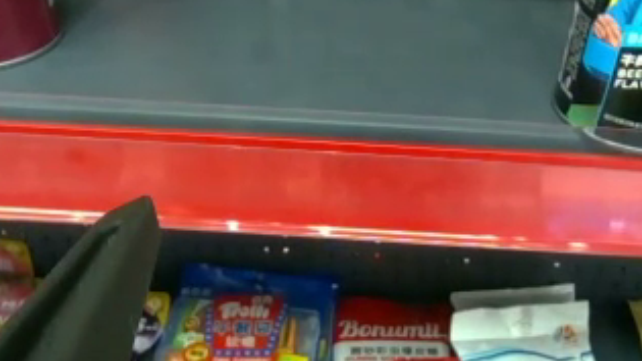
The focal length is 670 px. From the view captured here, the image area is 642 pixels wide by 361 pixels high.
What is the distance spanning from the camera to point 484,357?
0.599m

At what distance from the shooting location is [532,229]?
0.847 feet

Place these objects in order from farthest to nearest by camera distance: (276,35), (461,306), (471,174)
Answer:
(461,306) > (276,35) > (471,174)

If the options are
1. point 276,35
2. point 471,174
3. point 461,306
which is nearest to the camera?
point 471,174

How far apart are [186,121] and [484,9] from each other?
18.3cm

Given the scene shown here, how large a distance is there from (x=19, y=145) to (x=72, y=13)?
0.338 feet

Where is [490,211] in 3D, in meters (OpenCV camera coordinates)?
(0.066, 0.012, 0.258)

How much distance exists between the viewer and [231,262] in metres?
0.703

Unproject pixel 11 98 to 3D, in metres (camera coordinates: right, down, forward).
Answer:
(-0.126, -0.032, 0.286)

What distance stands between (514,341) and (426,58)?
0.381 meters

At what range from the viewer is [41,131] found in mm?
276

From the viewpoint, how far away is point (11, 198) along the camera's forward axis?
0.282 meters

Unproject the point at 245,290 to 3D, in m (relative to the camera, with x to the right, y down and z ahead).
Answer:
(-0.076, 0.112, 0.674)

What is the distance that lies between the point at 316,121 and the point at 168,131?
0.192 feet

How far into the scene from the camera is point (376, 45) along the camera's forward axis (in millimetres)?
327

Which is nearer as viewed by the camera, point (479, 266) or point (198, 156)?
point (198, 156)

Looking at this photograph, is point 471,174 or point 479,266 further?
point 479,266

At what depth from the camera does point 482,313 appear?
624 mm

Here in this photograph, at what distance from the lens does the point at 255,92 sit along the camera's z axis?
28.9 cm

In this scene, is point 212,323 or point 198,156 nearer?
point 198,156

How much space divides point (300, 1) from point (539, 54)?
0.421 ft

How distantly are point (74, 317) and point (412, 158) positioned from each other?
0.578 feet

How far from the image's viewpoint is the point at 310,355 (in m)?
0.621
